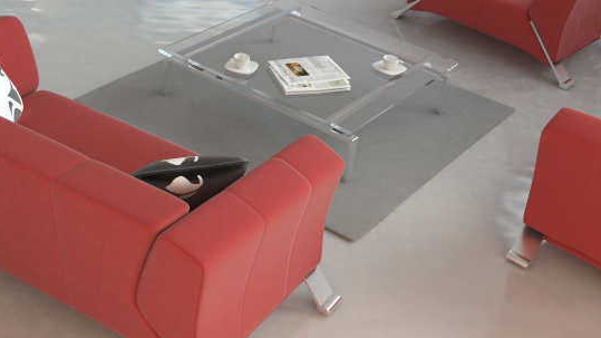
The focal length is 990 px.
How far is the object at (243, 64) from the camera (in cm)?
491.7
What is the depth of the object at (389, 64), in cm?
510.4
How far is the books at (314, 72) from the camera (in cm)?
493.0
